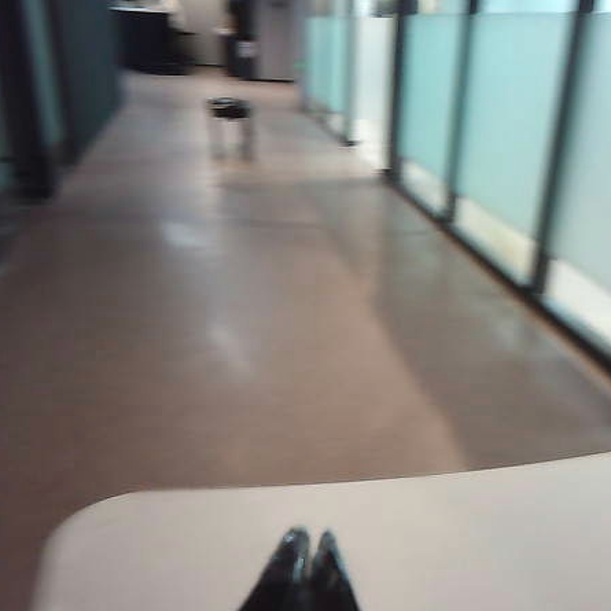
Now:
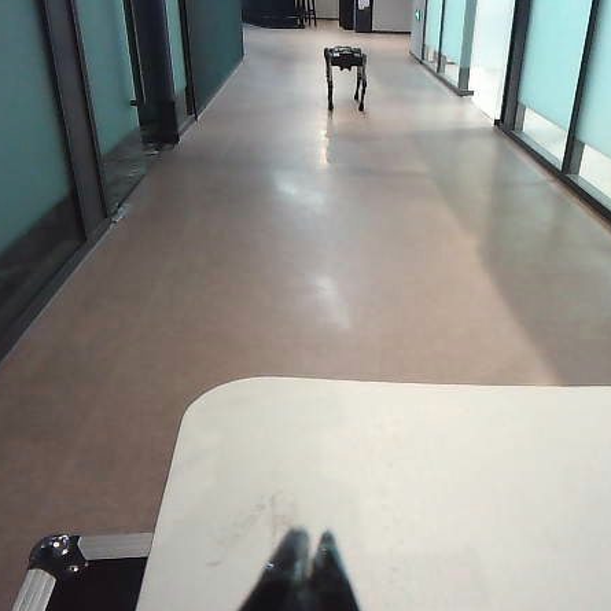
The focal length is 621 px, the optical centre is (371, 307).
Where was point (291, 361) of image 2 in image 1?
[183, 426]
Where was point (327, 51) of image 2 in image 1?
[211, 102]
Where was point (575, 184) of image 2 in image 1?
[456, 233]
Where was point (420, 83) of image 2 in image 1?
[307, 132]
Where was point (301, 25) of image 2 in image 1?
[182, 71]
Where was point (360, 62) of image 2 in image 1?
[245, 113]
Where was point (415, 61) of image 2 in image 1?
[301, 110]
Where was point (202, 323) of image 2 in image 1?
[85, 391]
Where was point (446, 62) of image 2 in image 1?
[331, 113]
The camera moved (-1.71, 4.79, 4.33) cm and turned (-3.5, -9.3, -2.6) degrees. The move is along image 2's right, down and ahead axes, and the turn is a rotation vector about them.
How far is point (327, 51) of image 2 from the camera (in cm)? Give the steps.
Same point in image 1: (211, 102)
Lens distortion: small
With the camera's turn undone = (211, 102) rotated by (3.5, 9.3, 2.6) degrees = (323, 60)
Disparity in y = 60 - 51 = 9 px, too small to triangulate
Depth ≈ 447.2 cm
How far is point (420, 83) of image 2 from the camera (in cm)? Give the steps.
Same point in image 1: (307, 132)
Lens distortion: small
With the camera's turn undone = (307, 132) rotated by (3.5, 9.3, 2.6) degrees = (417, 90)
Disparity in y = 90 - 83 = 7 px, too small to triangulate
Depth ≈ 550.4 cm
